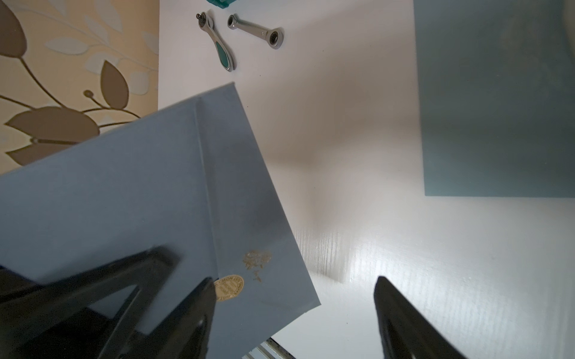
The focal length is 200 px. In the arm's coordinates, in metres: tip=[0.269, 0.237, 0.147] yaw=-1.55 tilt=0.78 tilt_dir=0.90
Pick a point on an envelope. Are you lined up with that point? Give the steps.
Envelope: pixel (168, 182)
Going straight down, the gripper lands at: (376, 230)
Gap right in the picture ≈ -0.049 m
Gap up in the picture ≈ 0.047 m
Picture right, in the arm's axes = (cos(yaw), sin(yaw)) = (cos(-1.55), sin(-1.55)) = (0.021, -1.000)
Picture up, in the arm's axes = (-sin(yaw), cos(yaw)) = (1.000, 0.021)
Move = gap right × picture right + gap up × picture up = -0.049 × (0.021, -1.000) + 0.047 × (1.000, 0.021) = (0.046, 0.050) m
New position = tip + move = (0.269, 0.237) + (0.046, 0.050) = (0.315, 0.287) m
Length of the move = √(0.046² + 0.050²) = 0.068 m
Lined up (within 0.02 m)? 0.068 ≥ 0.02, so no
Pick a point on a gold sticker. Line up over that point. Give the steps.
Gold sticker: pixel (230, 284)
Going straight down, the gripper lands at: (376, 230)
Gap right in the picture ≈ -0.062 m
Gap up in the picture ≈ -0.021 m
Picture right, in the arm's axes = (cos(yaw), sin(yaw)) = (cos(-1.55), sin(-1.55)) = (0.021, -1.000)
Picture up, in the arm's axes = (-sin(yaw), cos(yaw)) = (1.000, 0.021)
Move = gap right × picture right + gap up × picture up = -0.062 × (0.021, -1.000) + (-0.021) × (1.000, 0.021) = (-0.022, 0.062) m
New position = tip + move = (0.269, 0.237) + (-0.022, 0.062) = (0.247, 0.299) m
Length of the move = √((-0.022)² + 0.062²) = 0.066 m
Lined up before moving (within 0.02 m)? 0.066 ≥ 0.02, so no
